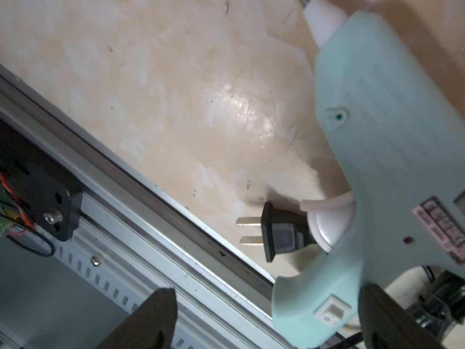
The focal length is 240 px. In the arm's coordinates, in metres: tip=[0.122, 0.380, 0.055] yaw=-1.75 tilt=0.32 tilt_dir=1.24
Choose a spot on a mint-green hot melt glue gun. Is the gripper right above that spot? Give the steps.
Mint-green hot melt glue gun: pixel (434, 208)
Going straight down, the gripper lands at: (283, 252)
Gap right in the picture ~ 0.053 m
Gap up in the picture ~ 0.043 m
Picture right, in the arm's axes = (cos(yaw), sin(yaw)) = (cos(-1.75), sin(-1.75)) = (-0.178, -0.984)
Picture up, in the arm's axes = (-sin(yaw), cos(yaw)) = (0.984, -0.178)
Move = gap right * picture right + gap up * picture up = 0.053 * (-0.178, -0.984) + 0.043 * (0.984, -0.178) = (0.033, -0.060) m
Goal = tip + move = (0.122, 0.380) + (0.033, -0.060) = (0.155, 0.320) m
Distance to move = sqrt(0.033**2 + (-0.060)**2) = 0.068 m
Lined up (within 0.02 m)? 0.068 >= 0.02, so no
